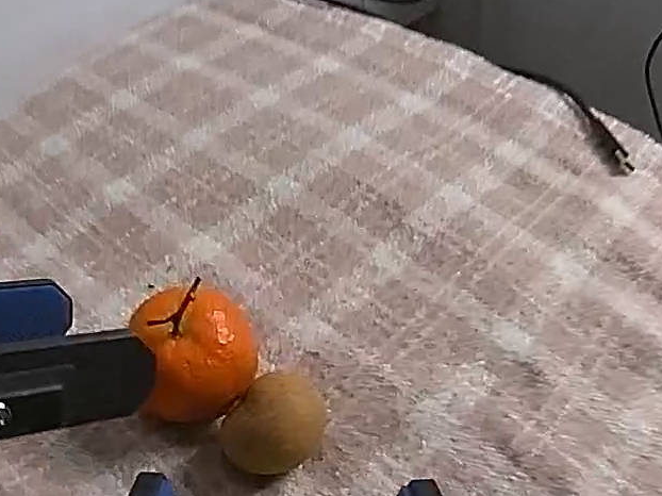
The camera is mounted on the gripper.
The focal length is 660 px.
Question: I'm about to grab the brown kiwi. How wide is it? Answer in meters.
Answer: 0.030 meters wide.

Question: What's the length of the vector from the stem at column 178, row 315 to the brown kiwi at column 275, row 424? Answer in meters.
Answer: It comes to 0.037 meters.

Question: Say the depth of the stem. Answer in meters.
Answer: Around 0.168 meters.

